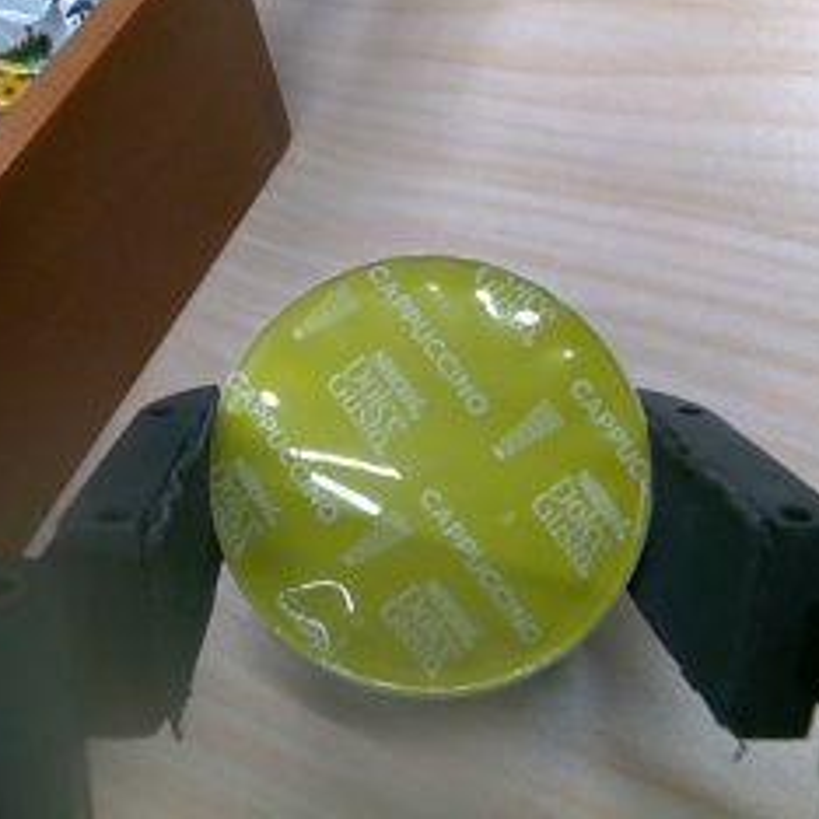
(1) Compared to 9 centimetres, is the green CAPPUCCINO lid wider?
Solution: Nope
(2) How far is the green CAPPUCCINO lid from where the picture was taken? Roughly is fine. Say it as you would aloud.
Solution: Eight centimetres
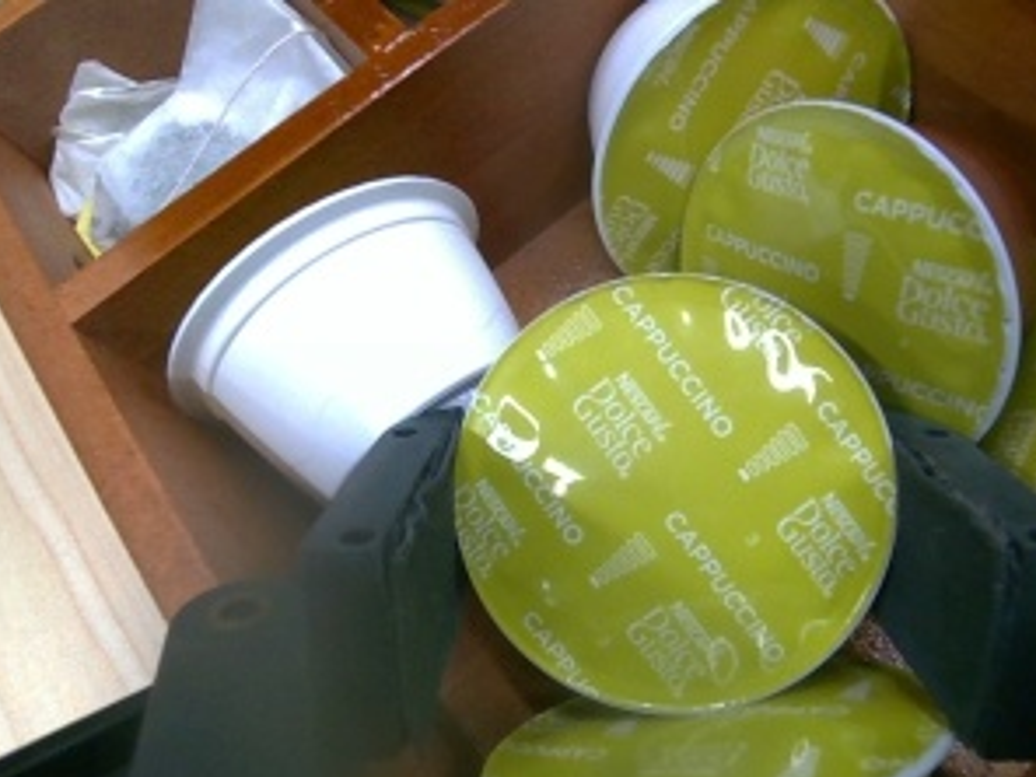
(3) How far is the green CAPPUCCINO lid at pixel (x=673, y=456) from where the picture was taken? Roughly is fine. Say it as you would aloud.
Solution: Eight centimetres
